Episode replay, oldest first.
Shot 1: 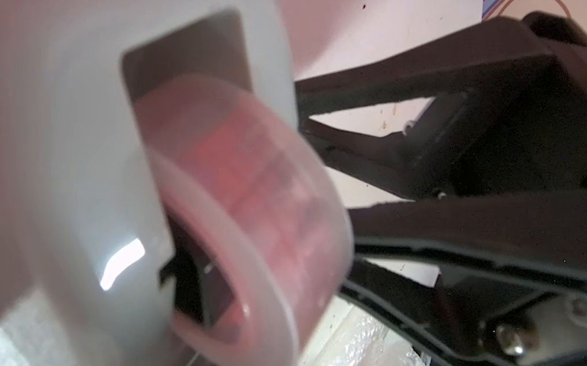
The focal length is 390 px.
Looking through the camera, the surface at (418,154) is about 138 millimetres away.
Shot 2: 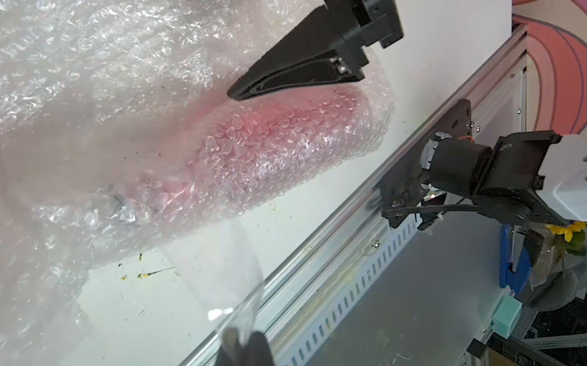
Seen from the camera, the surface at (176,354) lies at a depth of 322 millimetres.
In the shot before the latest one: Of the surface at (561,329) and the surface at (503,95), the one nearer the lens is the surface at (561,329).
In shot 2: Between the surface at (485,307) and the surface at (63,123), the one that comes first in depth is the surface at (63,123).
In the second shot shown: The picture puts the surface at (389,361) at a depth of 606 millimetres.
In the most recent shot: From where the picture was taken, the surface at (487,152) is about 470 millimetres away.
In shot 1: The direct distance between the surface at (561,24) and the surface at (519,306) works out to 82 millimetres.
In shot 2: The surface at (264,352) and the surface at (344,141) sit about 211 millimetres from each other.
